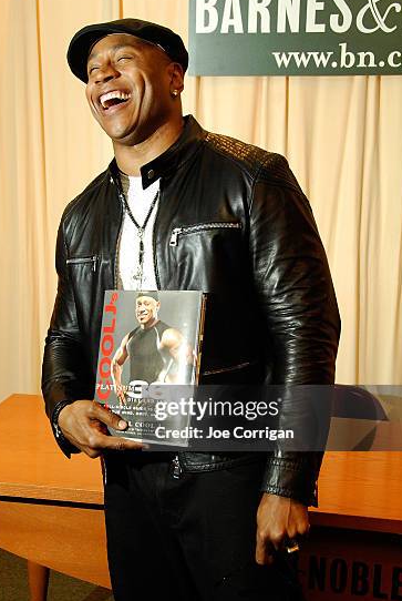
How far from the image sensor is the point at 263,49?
279 centimetres

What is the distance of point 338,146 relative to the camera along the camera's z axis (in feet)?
9.36

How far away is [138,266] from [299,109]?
1.88m

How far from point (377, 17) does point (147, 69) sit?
1911 mm

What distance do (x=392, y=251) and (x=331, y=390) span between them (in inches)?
73.6

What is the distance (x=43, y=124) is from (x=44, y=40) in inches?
12.9

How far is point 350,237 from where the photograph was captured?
2.88 m

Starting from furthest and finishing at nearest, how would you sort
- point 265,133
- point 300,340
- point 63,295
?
1. point 265,133
2. point 63,295
3. point 300,340

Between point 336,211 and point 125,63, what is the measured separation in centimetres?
189

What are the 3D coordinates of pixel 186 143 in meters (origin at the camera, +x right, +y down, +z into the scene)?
(-0.02, -0.24, 1.15)

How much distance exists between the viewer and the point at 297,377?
1.04 metres

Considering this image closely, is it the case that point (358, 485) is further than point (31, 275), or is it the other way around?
point (31, 275)

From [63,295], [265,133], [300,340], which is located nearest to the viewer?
[300,340]

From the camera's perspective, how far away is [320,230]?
2.92 meters

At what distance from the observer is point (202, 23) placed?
2.79 m

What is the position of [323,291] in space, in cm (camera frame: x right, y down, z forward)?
(18, -1, 107)

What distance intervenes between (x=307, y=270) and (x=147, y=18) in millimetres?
2144

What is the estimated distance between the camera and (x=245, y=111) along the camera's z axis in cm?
287

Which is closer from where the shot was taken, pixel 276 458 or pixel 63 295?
pixel 276 458

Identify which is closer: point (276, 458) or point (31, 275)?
point (276, 458)

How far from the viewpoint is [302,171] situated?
2.87 metres

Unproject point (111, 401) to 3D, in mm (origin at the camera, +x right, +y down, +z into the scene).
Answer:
(-135, 152, 1111)

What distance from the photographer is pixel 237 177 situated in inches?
43.1
